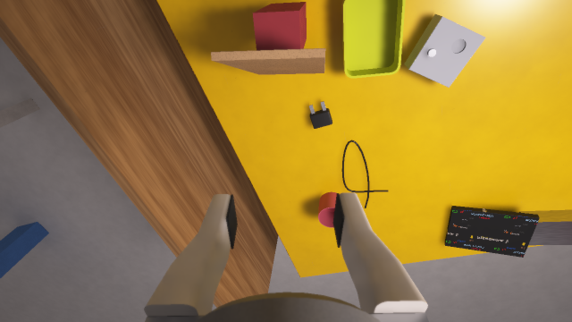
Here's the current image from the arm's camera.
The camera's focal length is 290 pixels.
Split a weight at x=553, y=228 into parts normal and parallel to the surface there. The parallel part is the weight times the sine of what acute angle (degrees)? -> 0
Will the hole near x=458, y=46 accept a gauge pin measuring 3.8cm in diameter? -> no
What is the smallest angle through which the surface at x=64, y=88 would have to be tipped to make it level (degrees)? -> 90
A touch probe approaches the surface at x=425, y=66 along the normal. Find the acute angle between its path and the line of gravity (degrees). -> 0
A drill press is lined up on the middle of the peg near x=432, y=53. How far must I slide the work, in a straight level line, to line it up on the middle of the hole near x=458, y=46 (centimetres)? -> 3.8
